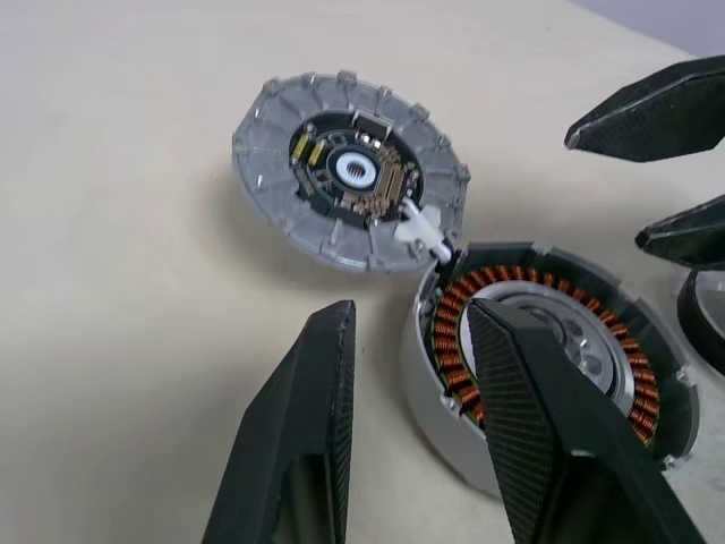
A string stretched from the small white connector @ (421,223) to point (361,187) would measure 2.7cm.
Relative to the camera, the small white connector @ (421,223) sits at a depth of 16.2cm.
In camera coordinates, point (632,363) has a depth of 15.3cm.
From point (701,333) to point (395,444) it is 14.4cm.
